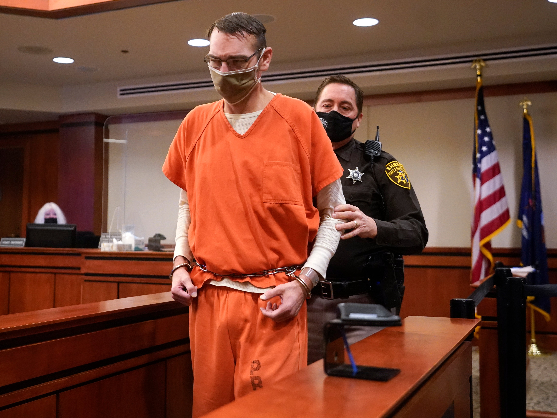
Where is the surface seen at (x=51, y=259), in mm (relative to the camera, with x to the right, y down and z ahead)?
(-1966, 434, 4700)

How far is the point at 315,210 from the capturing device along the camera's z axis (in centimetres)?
132

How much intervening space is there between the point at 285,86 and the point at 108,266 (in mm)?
2898

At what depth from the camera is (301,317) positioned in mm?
1298

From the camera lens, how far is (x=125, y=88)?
6.60 m

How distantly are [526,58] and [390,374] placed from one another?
4.81 meters

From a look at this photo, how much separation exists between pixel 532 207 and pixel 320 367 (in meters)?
4.51

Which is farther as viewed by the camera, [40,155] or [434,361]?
[40,155]

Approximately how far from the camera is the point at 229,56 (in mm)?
1228

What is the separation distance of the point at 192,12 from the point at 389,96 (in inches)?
94.4

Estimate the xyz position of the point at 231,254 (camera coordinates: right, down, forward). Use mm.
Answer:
(-106, 101, 1224)

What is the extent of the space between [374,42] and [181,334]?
158 inches

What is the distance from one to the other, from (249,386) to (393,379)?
1.17 ft

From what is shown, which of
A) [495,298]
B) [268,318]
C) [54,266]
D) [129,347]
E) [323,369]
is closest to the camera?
[323,369]

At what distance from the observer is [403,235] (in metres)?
1.66

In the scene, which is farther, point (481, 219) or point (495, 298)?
point (481, 219)

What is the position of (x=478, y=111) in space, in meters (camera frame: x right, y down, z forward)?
(1.85, -0.90, 5.09)

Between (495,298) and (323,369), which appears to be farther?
(495,298)

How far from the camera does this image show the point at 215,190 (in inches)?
49.3

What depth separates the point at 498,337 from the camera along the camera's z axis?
7.36ft

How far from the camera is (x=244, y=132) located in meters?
1.28

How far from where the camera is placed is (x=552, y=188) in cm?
529

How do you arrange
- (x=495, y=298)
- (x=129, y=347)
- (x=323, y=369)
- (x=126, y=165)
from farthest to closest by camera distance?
1. (x=126, y=165)
2. (x=495, y=298)
3. (x=129, y=347)
4. (x=323, y=369)
